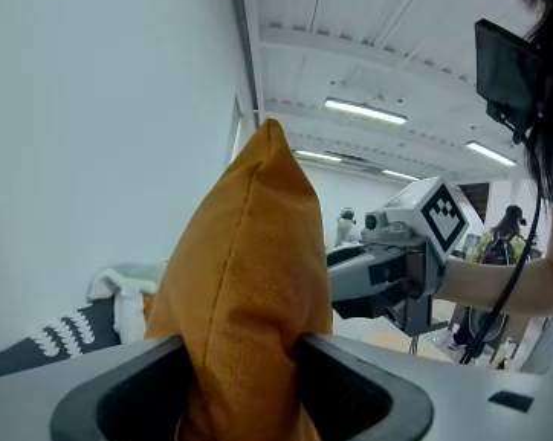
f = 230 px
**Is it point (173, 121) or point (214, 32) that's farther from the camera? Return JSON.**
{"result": "point (214, 32)"}

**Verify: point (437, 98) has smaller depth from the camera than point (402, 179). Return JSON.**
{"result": true}

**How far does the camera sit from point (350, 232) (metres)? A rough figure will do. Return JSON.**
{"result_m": 5.6}

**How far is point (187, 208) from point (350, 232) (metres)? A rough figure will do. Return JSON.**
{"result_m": 4.8}

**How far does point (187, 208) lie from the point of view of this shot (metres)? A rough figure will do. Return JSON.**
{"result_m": 1.5}

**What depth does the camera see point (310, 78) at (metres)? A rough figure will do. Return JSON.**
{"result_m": 2.9}

